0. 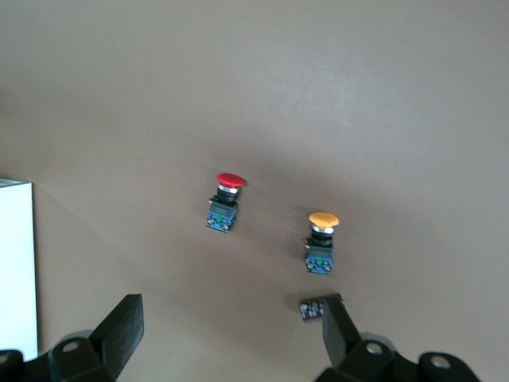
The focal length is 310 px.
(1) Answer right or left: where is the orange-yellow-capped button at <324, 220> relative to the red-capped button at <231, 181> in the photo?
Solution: Right.
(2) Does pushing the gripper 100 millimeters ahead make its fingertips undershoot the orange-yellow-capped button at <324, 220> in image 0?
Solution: Yes.
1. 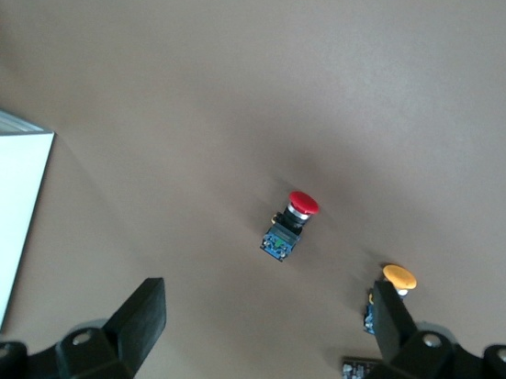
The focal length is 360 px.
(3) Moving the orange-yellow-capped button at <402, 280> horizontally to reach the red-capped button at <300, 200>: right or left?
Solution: Left.
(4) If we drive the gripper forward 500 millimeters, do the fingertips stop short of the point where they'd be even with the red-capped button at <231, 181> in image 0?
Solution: No.
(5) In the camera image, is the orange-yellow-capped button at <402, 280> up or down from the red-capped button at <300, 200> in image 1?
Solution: Down.
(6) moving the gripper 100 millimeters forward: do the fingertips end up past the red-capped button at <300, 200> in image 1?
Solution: No.
